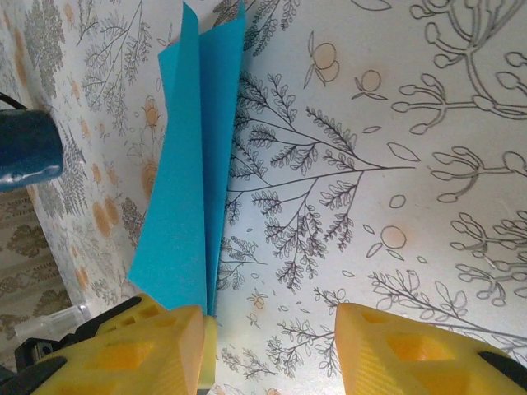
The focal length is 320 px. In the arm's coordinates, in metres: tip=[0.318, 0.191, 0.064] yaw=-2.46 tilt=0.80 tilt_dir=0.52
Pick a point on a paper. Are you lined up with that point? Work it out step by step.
Paper: pixel (185, 181)
Where the gripper would land if lowered straight down: (360, 256)
Offset right in the image ≈ -0.065 m
Offset up in the image ≈ 0.026 m
Image right, in the arm's axes = (cos(yaw), sin(yaw)) = (cos(-2.46), sin(-2.46)) = (-0.777, -0.630)
Image up, in the arm's axes = (-sin(yaw), cos(yaw)) = (0.630, -0.777)
Move = offset right * image right + offset up * image up = -0.065 * (-0.777, -0.630) + 0.026 * (0.630, -0.777) = (0.067, 0.021) m
Target = tip + move = (0.318, 0.191) + (0.067, 0.021) = (0.385, 0.212) m
Length of the move = sqrt(0.067^2 + 0.021^2) = 0.070 m
Lined up (within 0.02 m)? 0.070 >= 0.02, so no
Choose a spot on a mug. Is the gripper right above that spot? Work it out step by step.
Mug: pixel (25, 148)
Where the gripper would land if lowered straight down: (360, 256)
Offset right in the image ≈ -0.368 m
Offset up in the image ≈ 0.009 m
Image right, in the arm's axes = (cos(yaw), sin(yaw)) = (cos(-2.46), sin(-2.46)) = (-0.777, -0.630)
Image up, in the arm's axes = (-sin(yaw), cos(yaw)) = (0.630, -0.777)
Move = offset right * image right + offset up * image up = -0.368 * (-0.777, -0.630) + 0.009 * (0.630, -0.777) = (0.292, 0.225) m
Target = tip + move = (0.318, 0.191) + (0.292, 0.225) = (0.610, 0.416) m
Length of the move = sqrt(0.292^2 + 0.225^2) = 0.369 m
Lined up (within 0.02 m)? 0.369 >= 0.02, so no
